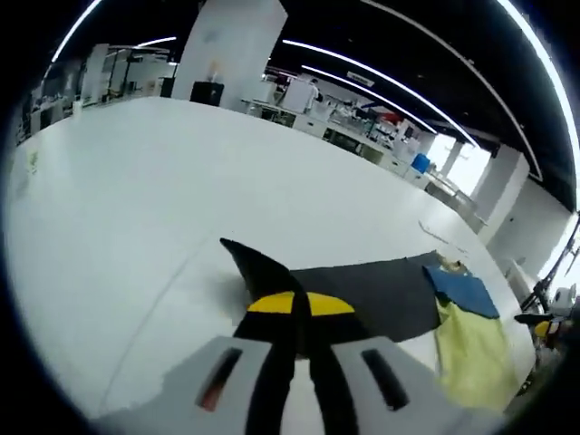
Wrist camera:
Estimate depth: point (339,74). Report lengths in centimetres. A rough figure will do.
Point (339,74) sits about 482 cm away.
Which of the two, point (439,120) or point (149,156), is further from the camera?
I think point (439,120).
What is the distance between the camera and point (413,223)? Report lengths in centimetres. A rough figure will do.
I'd say 48 cm.
